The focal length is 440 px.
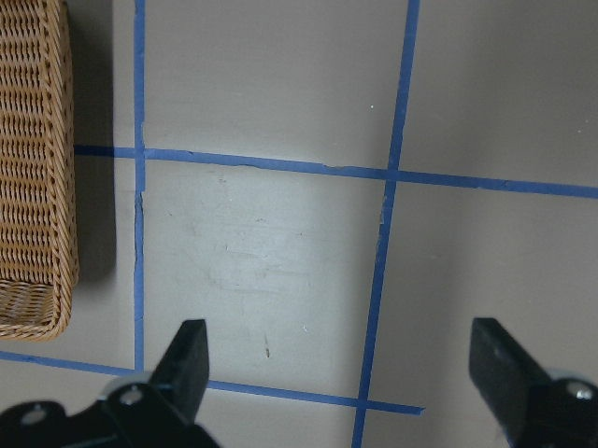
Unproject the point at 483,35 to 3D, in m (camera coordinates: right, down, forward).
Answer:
(0.149, -0.158, 0.367)

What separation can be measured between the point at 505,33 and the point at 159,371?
1.246 feet

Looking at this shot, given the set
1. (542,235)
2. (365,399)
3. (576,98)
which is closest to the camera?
(576,98)

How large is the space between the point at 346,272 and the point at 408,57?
202 millimetres

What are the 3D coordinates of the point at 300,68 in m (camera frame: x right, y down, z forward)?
(-0.006, -0.136, 0.386)

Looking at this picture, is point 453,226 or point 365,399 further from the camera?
point 365,399

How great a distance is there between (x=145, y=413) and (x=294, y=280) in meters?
0.339

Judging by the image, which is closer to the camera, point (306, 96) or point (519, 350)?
point (519, 350)

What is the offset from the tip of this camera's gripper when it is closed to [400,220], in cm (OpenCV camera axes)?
(7.6, -4.0, 24.8)

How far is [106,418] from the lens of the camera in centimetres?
9.2

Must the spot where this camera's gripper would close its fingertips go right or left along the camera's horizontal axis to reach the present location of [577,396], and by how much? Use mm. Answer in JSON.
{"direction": "right", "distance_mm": 48}

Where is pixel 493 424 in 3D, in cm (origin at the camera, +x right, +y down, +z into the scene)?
(19.0, 20.5, 44.2)

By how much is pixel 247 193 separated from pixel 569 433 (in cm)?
35.8

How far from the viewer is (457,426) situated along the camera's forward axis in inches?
17.57

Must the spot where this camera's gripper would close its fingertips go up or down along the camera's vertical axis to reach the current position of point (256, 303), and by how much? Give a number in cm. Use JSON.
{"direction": "down", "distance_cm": 4.3}

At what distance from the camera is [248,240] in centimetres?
42.5

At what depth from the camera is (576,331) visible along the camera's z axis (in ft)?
1.356

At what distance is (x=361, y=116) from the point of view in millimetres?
390

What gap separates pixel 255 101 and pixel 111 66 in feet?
0.450

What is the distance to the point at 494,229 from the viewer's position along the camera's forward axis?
1.314ft

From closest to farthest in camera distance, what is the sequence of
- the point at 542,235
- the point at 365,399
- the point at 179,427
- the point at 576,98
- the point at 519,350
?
the point at 179,427 < the point at 519,350 < the point at 576,98 < the point at 542,235 < the point at 365,399

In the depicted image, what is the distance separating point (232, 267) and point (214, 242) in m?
0.030

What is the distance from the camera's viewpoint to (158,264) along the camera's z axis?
439 mm

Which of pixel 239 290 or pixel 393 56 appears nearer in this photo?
pixel 393 56

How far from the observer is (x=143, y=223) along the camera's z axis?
43.1cm

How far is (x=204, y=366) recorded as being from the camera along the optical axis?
0.139m

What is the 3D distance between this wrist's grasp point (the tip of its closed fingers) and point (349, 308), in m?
0.277
